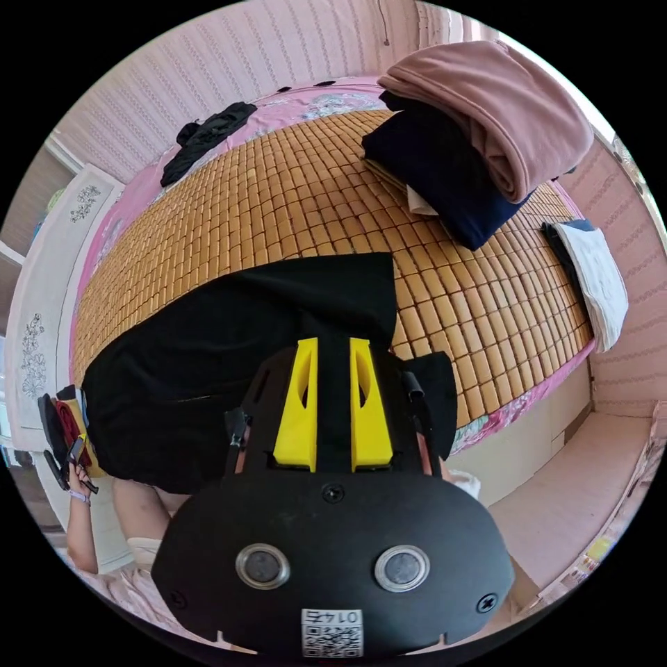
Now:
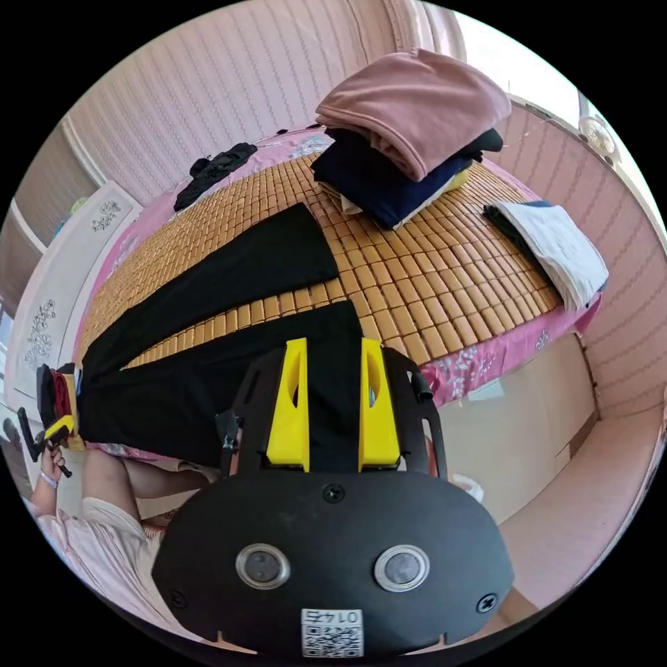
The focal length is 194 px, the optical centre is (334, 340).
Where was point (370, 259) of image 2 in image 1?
[448, 284]
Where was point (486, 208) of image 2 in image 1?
[544, 225]
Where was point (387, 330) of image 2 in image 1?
[467, 378]
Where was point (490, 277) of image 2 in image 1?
[548, 314]
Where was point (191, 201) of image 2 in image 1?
[182, 173]
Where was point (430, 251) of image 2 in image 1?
[502, 278]
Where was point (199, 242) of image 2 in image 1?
[201, 230]
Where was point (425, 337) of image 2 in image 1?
[497, 384]
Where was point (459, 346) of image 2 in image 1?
[521, 391]
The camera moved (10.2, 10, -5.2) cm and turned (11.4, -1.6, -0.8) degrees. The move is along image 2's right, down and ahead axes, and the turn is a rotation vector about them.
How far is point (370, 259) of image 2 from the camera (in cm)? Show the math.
Match in image 1: (448, 284)
Lens distortion: too large to triangulate
Estimated depth: about 28.1 cm
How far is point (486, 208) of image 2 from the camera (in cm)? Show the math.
Match in image 1: (544, 225)
Lens distortion: too large to triangulate
Estimated depth: about 27.4 cm
